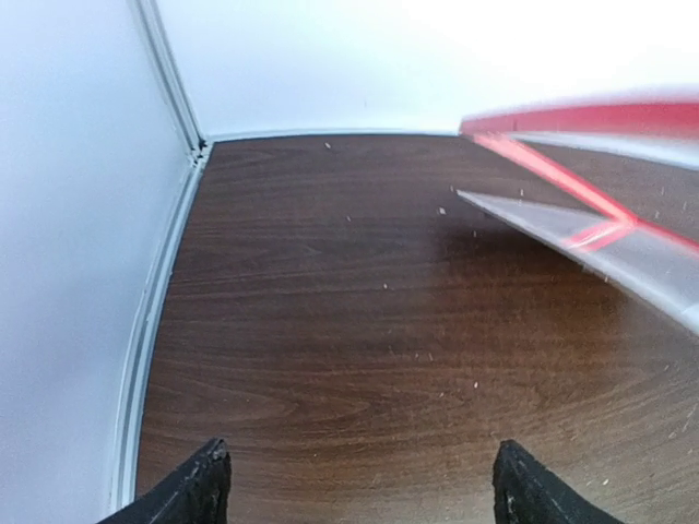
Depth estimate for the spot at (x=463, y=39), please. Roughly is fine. roughly 469 millimeters
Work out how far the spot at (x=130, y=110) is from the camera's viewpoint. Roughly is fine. roughly 409 millimeters
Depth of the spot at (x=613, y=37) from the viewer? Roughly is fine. roughly 424 millimeters
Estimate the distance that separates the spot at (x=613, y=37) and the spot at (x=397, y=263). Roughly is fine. roughly 537 millimeters
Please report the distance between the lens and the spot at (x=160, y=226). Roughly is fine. roughly 504 millimeters
